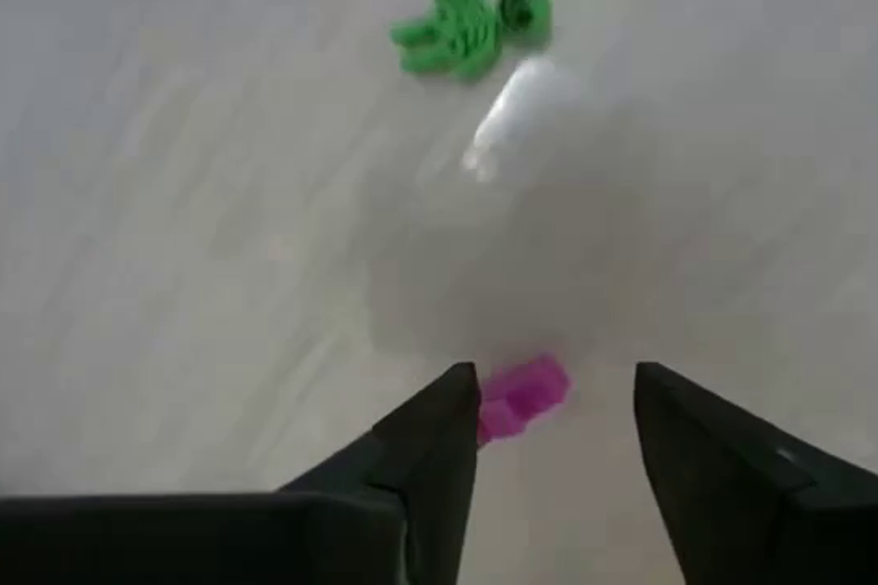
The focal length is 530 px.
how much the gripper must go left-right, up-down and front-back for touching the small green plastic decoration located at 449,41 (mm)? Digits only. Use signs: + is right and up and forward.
[-23, 69, 29]
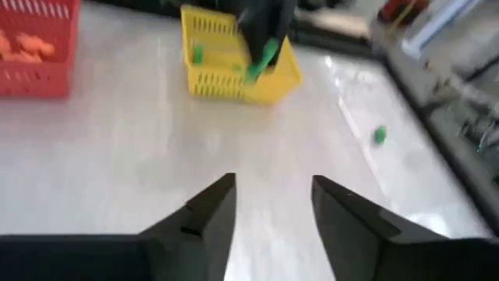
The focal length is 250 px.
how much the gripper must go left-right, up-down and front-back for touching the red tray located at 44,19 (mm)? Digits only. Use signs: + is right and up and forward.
[-256, 88, 229]
